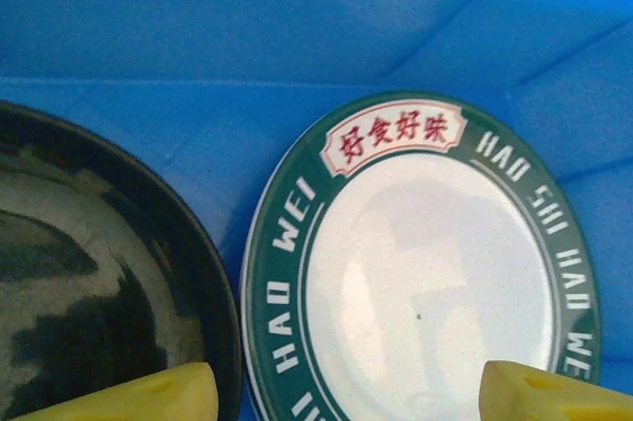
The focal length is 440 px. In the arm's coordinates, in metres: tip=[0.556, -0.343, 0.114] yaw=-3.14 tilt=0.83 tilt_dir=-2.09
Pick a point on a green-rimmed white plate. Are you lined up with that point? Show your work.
Green-rimmed white plate: at (431, 289)
Spot straight below the gripper: (266, 368)
Error right in the picture ≈ 0.082 m
Error up in the picture ≈ 0.029 m
Picture right, in the arm's axes = (cos(yaw), sin(yaw)) = (cos(-3.14), sin(-3.14)) = (-1.000, -0.002)
Picture up, in the arm's axes = (-sin(yaw), cos(yaw)) = (0.002, -1.000)
Move = error right × picture right + error up × picture up = 0.082 × (-1.000, -0.002) + 0.029 × (0.002, -1.000) = (-0.082, -0.029) m
New position = tip + move = (0.556, -0.343) + (-0.082, -0.029) = (0.474, -0.372) m
Length of the move = √((-0.082)² + (-0.029)²) = 0.087 m
Lined up (within 0.02 m)? 0.087 ≥ 0.02, so no
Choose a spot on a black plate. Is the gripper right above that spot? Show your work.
Black plate: at (70, 289)
Spot straight below the gripper: (266, 368)
Error right in the picture ≈ -0.057 m
Error up in the picture ≈ 0.023 m
Picture right, in the arm's axes = (cos(yaw), sin(yaw)) = (cos(-3.14), sin(-3.14)) = (-1.000, -0.002)
Picture up, in the arm's axes = (-sin(yaw), cos(yaw)) = (0.002, -1.000)
Move = error right × picture right + error up × picture up = -0.057 × (-1.000, -0.002) + 0.023 × (0.002, -1.000) = (0.057, -0.023) m
New position = tip + move = (0.556, -0.343) + (0.057, -0.023) = (0.613, -0.366) m
Length of the move = √(0.057² + (-0.023)²) = 0.061 m
Lined up (within 0.02 m)? 0.061 ≥ 0.02, so no
